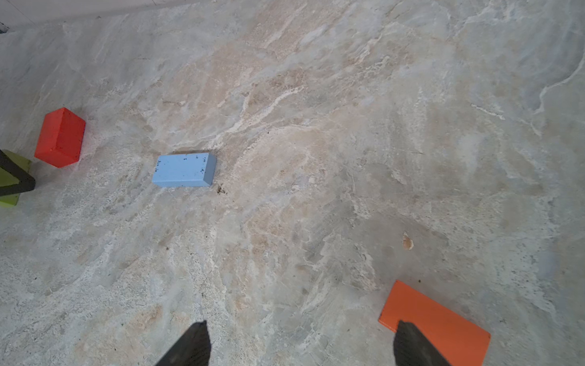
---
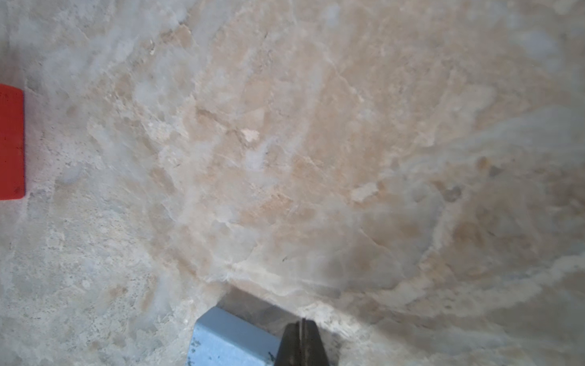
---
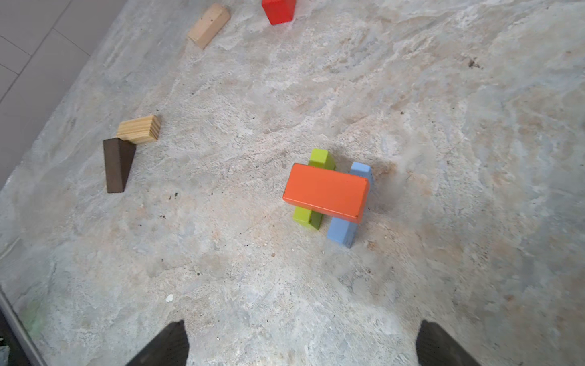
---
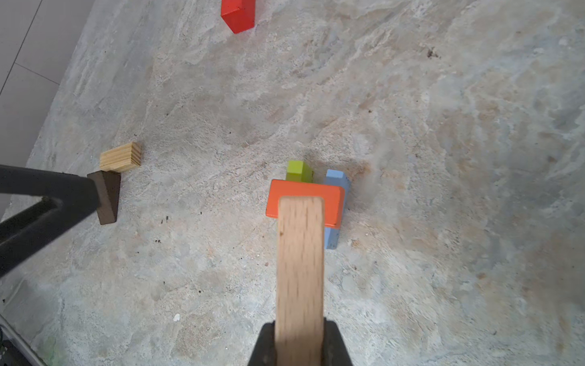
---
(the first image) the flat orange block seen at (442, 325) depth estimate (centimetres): 16.8
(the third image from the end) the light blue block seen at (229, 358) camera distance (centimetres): 11.0
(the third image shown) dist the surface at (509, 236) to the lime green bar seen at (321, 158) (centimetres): 14.4
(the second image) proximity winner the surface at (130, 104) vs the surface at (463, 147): surface at (463, 147)
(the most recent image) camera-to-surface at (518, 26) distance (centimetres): 21.8
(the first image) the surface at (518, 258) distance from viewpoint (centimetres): 18.1
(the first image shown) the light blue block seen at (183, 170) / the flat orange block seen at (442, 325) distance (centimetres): 24.8
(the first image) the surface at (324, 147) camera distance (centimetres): 25.5
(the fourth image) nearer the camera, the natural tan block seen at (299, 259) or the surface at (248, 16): natural tan block seen at (299, 259)
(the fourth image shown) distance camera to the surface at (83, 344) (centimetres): 33.3
